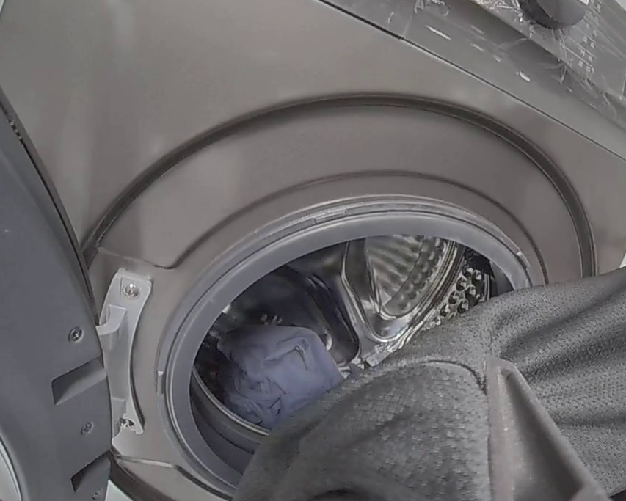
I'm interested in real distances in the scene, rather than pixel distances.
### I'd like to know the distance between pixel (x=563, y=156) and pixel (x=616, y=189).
3 in

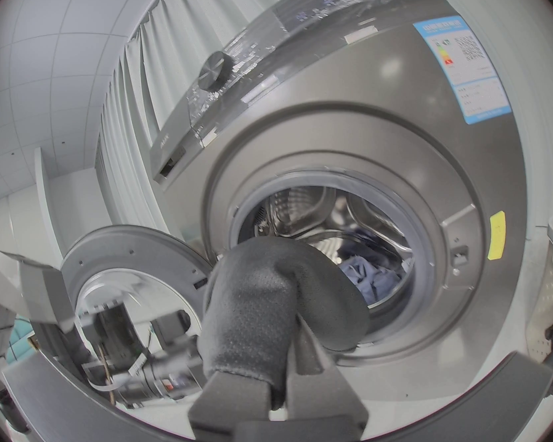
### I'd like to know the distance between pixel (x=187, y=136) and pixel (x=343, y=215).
17 in

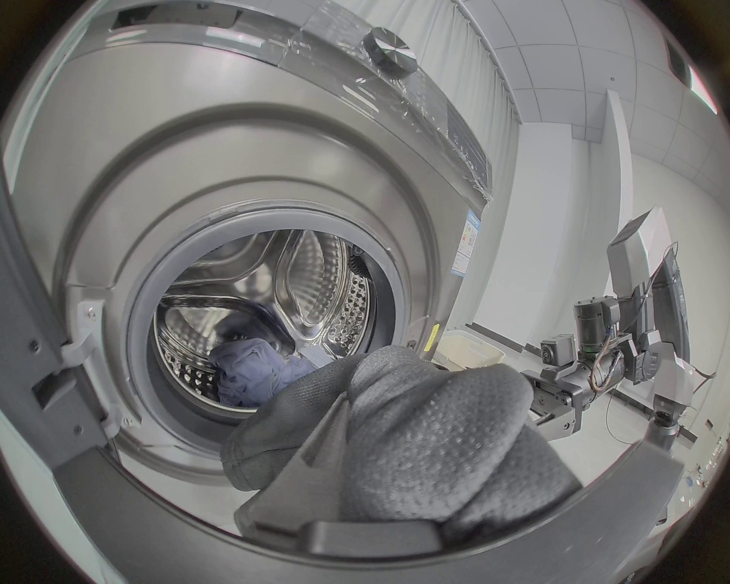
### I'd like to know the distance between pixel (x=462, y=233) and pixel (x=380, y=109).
9 in

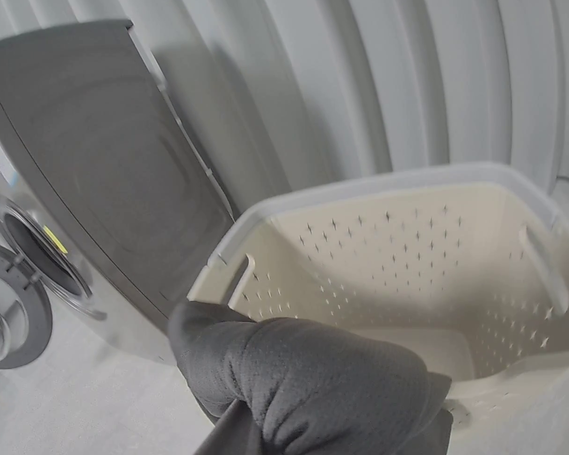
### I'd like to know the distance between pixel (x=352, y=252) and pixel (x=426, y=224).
5 in

